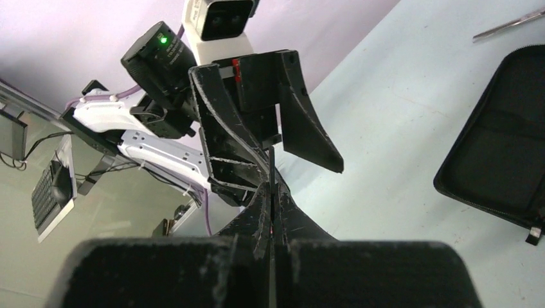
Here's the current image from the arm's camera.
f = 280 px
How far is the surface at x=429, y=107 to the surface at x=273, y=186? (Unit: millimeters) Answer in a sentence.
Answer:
Taking depth into account, the surface at x=429, y=107 and the surface at x=273, y=186 are 420 millimeters apart.
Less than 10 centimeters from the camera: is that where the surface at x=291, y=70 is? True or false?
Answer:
False
